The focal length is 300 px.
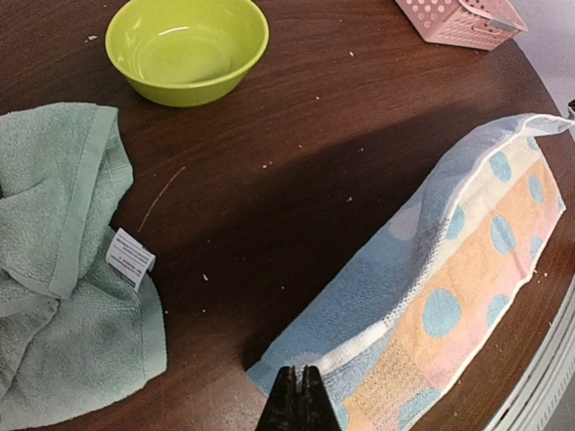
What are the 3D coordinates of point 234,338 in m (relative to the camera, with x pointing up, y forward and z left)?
(-0.074, 0.185, 0.040)

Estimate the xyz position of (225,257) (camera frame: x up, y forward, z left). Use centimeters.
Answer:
(-2.1, 19.5, 4.5)

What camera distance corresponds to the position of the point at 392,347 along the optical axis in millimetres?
212

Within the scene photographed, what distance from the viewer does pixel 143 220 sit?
18.3 cm

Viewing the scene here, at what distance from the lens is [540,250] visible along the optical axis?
30.5cm

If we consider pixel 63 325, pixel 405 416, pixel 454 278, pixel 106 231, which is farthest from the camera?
pixel 454 278

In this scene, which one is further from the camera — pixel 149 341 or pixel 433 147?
pixel 433 147

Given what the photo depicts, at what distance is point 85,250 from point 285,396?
154 mm

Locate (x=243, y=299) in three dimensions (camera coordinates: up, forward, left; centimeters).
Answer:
(-4.9, 19.3, 3.3)

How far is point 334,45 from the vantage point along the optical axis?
268 millimetres

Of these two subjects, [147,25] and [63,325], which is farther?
[147,25]

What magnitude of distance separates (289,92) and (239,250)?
5.43 inches

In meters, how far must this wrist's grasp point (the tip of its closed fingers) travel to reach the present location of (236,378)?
0.107

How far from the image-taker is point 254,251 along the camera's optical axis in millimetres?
202

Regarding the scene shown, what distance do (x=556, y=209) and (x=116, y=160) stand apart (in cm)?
54.4

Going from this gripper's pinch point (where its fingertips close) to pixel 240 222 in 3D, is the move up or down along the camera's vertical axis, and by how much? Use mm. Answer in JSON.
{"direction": "up", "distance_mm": 55}

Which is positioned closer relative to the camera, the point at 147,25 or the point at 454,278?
the point at 147,25

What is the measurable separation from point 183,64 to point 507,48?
593mm

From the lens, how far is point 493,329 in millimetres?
255

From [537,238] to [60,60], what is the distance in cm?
55.9

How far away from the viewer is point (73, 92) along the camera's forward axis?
0.598 ft

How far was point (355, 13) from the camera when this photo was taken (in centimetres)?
29.3

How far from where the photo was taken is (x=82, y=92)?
0.185 meters

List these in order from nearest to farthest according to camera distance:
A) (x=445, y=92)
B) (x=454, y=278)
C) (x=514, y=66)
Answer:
(x=454, y=278), (x=445, y=92), (x=514, y=66)

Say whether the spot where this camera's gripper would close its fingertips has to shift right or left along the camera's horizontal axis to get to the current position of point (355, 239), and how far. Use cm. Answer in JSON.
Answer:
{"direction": "right", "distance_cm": 4.5}

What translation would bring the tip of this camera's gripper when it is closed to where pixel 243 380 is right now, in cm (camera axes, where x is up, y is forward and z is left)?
(-5.0, 8.7, 3.5)

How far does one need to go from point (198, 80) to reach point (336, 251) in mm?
168
